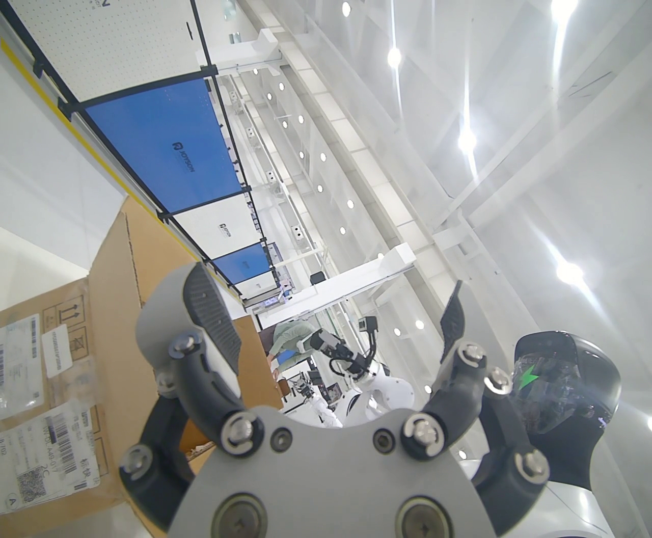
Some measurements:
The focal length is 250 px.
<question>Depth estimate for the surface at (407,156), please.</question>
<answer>226.9 in.</answer>
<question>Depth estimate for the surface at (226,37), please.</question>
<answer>276.6 in.</answer>
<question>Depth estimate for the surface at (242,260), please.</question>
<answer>178.2 in.</answer>
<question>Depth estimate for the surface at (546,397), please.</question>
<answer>16.2 in.</answer>
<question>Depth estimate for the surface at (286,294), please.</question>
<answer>265.1 in.</answer>
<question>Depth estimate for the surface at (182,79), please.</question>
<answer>73.8 in.</answer>
